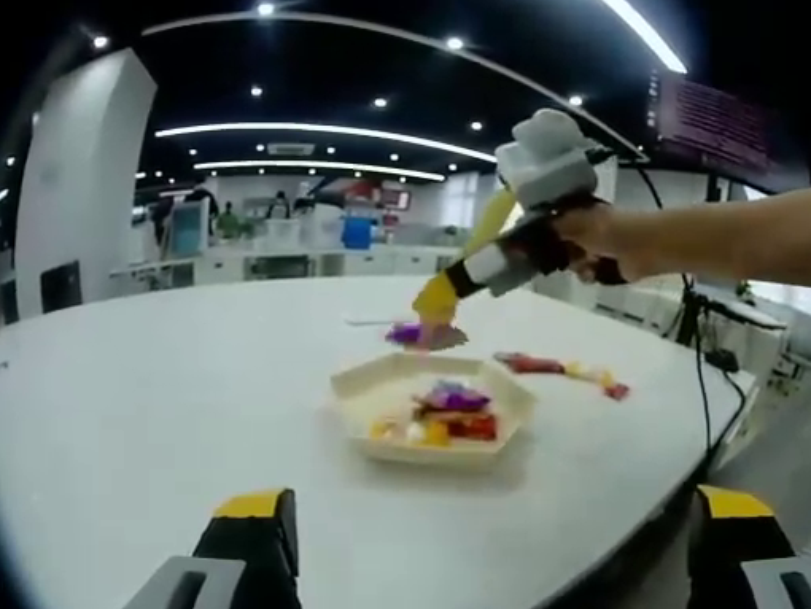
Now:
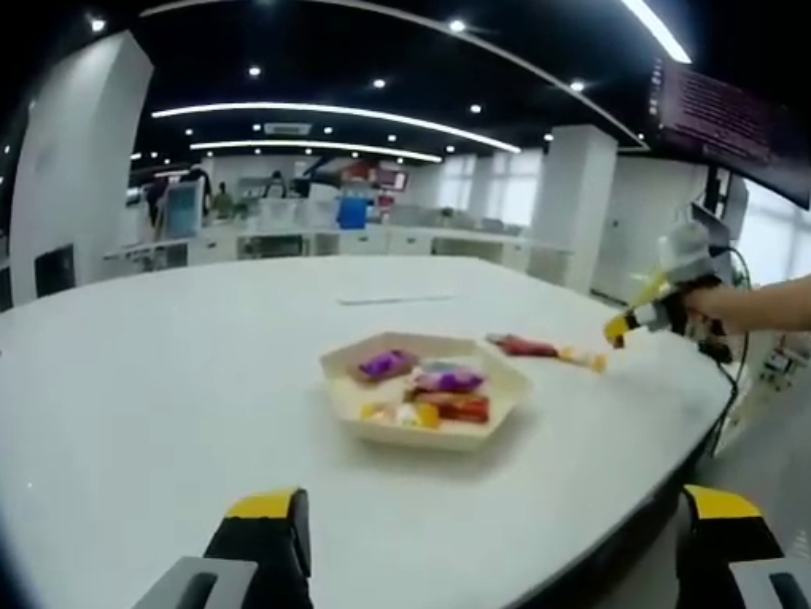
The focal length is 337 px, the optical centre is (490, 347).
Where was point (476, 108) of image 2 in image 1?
[477, 126]
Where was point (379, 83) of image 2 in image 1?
[380, 102]
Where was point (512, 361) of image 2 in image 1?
[520, 379]
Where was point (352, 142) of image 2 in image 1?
[354, 161]
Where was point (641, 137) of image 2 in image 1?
[641, 149]
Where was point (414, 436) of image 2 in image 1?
[423, 454]
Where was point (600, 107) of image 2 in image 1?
[599, 120]
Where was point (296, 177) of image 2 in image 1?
[300, 197]
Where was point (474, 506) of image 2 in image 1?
[483, 522]
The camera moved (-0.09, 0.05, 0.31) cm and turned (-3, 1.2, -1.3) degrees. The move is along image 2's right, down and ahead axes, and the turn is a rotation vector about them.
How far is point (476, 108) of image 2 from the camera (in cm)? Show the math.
Same point in image 1: (477, 126)
Lens distortion: too large to triangulate
Depth ≈ 402.6 cm
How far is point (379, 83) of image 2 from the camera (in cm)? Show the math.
Same point in image 1: (380, 102)
Lens distortion: too large to triangulate
Depth ≈ 325.6 cm
